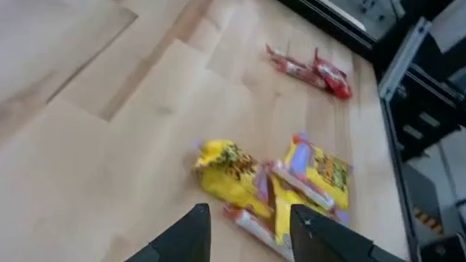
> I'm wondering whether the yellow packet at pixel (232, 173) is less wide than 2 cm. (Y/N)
N.
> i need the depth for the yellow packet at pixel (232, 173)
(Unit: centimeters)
24.8 cm.
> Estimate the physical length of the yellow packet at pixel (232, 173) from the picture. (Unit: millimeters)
62 mm.
